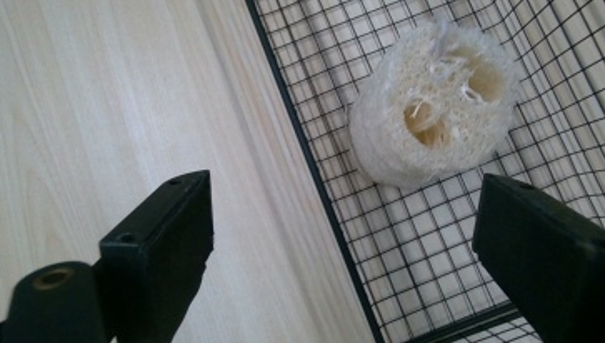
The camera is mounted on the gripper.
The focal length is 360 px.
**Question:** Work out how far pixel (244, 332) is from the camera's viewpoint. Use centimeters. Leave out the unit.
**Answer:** 22.0

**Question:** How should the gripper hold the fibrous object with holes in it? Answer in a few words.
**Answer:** Gently, by its outer sides.

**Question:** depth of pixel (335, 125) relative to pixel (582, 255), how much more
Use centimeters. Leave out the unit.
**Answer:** 16.8

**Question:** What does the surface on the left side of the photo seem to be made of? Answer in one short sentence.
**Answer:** It seems to be made of pale wood or a wood-look laminate.

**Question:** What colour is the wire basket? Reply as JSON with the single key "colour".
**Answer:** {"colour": "black"}

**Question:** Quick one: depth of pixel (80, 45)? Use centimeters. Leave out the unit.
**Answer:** 24.5

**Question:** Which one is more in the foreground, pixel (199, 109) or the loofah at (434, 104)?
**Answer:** loofah at (434, 104)

